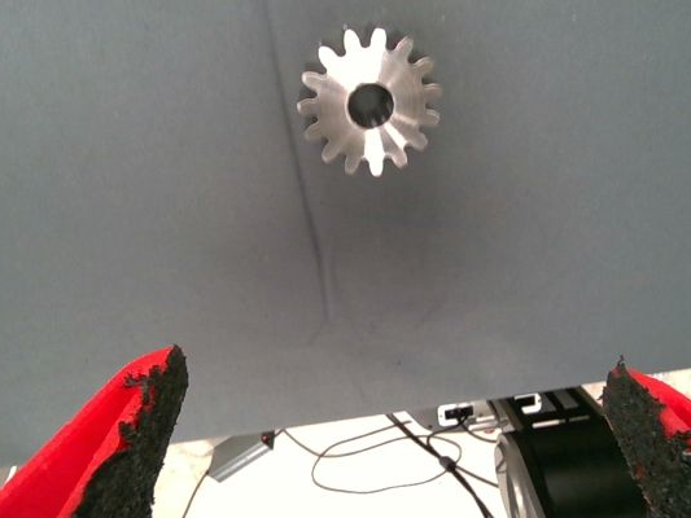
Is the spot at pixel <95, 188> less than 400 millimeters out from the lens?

yes

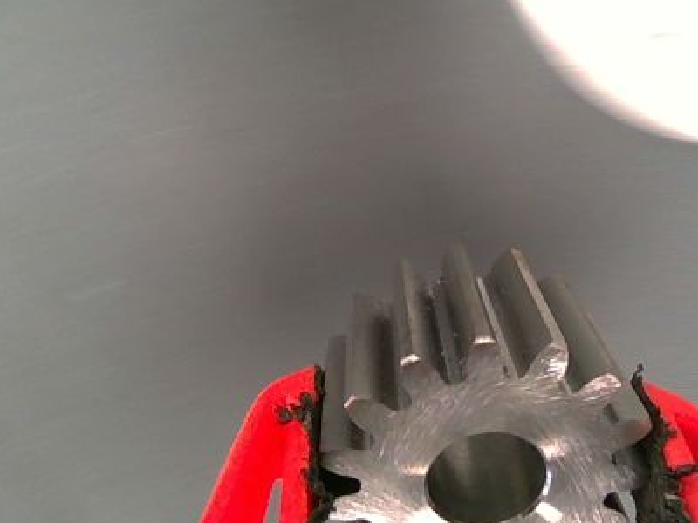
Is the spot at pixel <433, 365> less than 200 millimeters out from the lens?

yes

